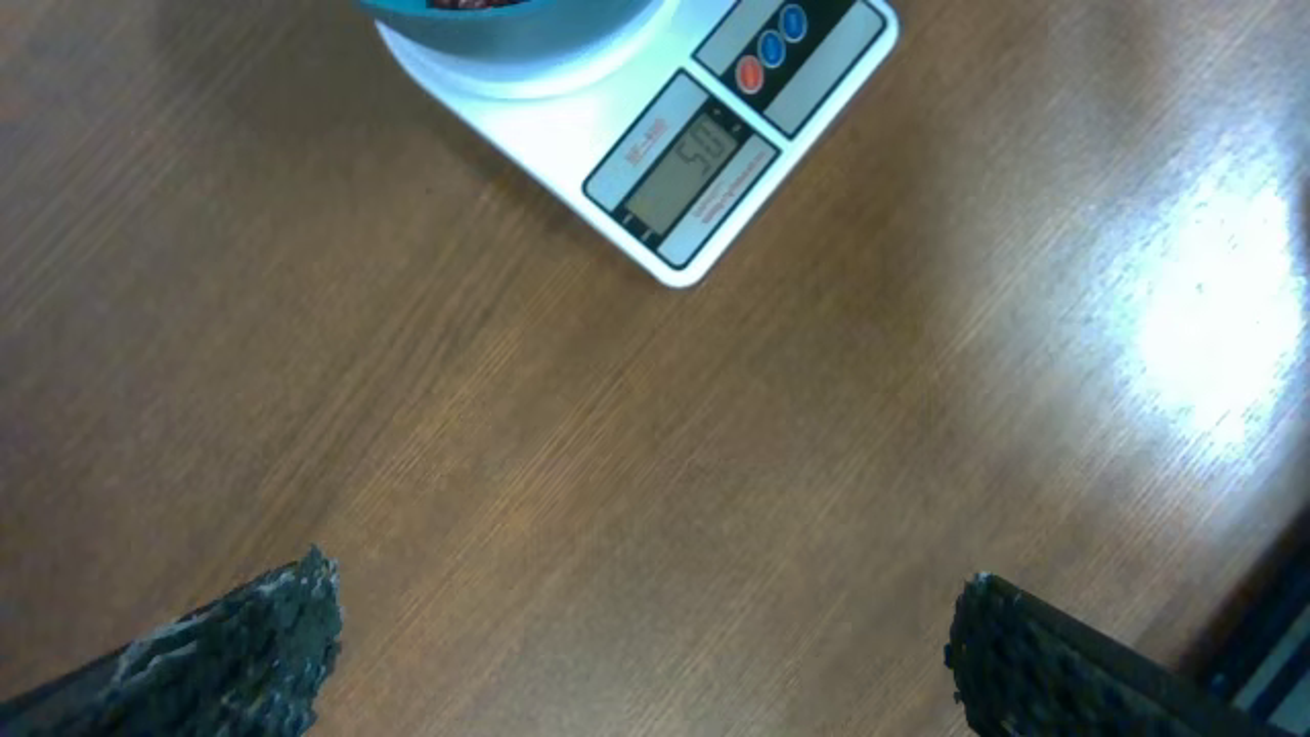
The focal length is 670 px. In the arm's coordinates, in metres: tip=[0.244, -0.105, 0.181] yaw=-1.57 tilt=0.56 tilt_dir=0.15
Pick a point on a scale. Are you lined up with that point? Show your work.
Scale: pixel (662, 125)
Where the gripper would land: (694, 493)
Offset right in the image ~ -0.014 m
Offset up in the image ~ 0.155 m
Image right, in the arm's axes = (cos(yaw), sin(yaw)) = (cos(-1.57), sin(-1.57)) = (0.001, -1.000)
Image up, in the arm's axes = (-sin(yaw), cos(yaw)) = (1.000, 0.001)
Move = offset right * image right + offset up * image up = -0.014 * (0.001, -1.000) + 0.155 * (1.000, 0.001) = (0.155, 0.014) m
New position = tip + move = (0.244, -0.105) + (0.155, 0.014) = (0.399, -0.091) m
Distance to move = sqrt(0.155**2 + 0.014**2) = 0.156 m
Lined up (within 0.02 m)? 0.156 >= 0.02, so no
